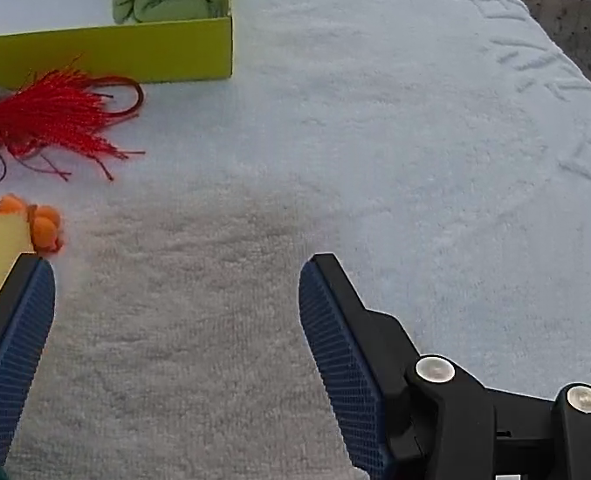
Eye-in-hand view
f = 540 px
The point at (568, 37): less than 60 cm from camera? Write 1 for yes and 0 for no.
0

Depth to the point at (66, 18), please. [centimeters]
26.5

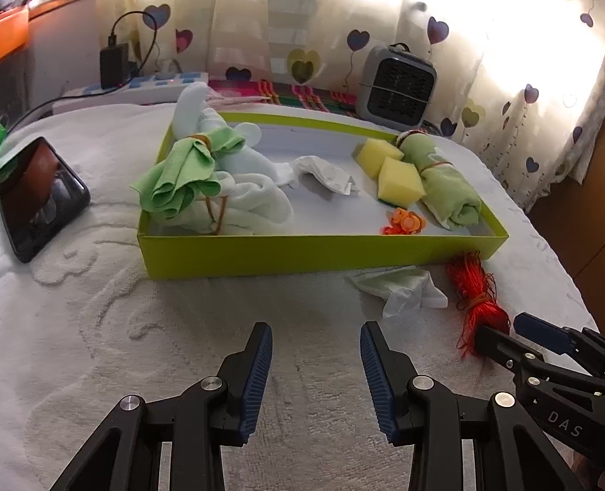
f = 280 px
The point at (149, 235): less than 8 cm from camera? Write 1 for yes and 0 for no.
0

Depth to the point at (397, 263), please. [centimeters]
18.2

